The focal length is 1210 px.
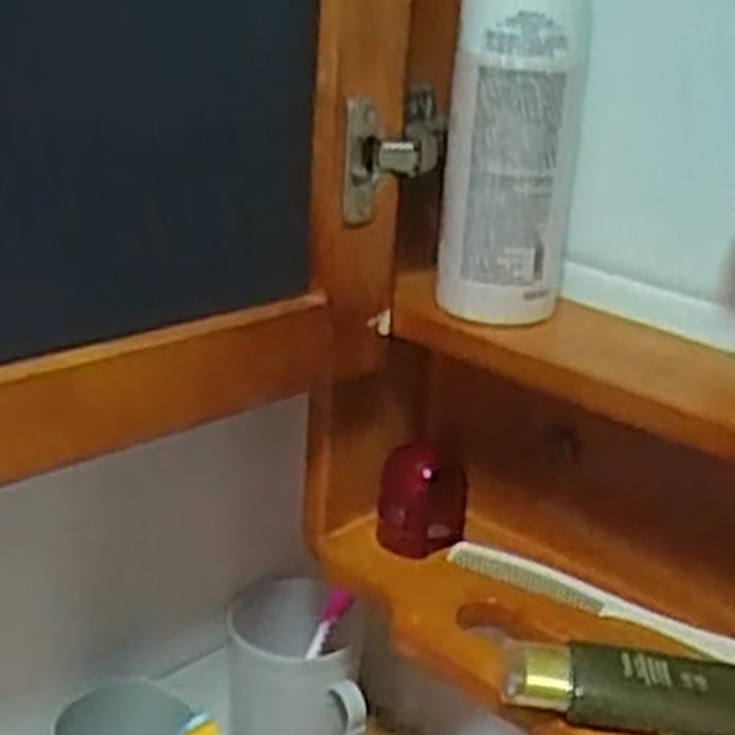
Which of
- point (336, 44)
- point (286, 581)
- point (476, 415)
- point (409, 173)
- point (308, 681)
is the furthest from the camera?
point (286, 581)

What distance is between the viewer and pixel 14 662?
2.266 feet

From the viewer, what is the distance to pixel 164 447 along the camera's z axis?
642mm

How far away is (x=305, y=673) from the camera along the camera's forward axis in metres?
0.802

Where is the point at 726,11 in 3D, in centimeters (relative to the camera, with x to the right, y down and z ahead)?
(18.4, -18.2, 60.8)

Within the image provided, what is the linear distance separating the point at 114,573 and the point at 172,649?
75mm

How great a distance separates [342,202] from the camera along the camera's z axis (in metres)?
0.609

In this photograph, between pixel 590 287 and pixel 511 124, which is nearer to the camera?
pixel 511 124

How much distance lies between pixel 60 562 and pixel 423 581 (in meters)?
0.203

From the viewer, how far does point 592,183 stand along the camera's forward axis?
68.2cm

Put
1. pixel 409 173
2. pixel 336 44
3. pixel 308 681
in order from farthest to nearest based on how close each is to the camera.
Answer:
pixel 308 681, pixel 409 173, pixel 336 44

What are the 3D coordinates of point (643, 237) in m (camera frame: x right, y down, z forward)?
(0.162, -0.076, 0.698)

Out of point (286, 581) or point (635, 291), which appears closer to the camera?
point (635, 291)

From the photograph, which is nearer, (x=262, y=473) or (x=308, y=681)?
(x=262, y=473)

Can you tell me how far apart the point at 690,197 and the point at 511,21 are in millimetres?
176

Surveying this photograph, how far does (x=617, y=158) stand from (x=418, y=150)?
125mm

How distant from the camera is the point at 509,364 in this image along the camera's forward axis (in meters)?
0.605

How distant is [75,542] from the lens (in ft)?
2.193

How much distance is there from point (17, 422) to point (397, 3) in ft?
0.865

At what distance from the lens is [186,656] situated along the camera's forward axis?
748 mm

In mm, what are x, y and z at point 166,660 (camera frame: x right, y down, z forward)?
(-121, 177, 739)

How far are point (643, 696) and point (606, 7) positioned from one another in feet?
1.109

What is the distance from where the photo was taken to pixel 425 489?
0.718 m
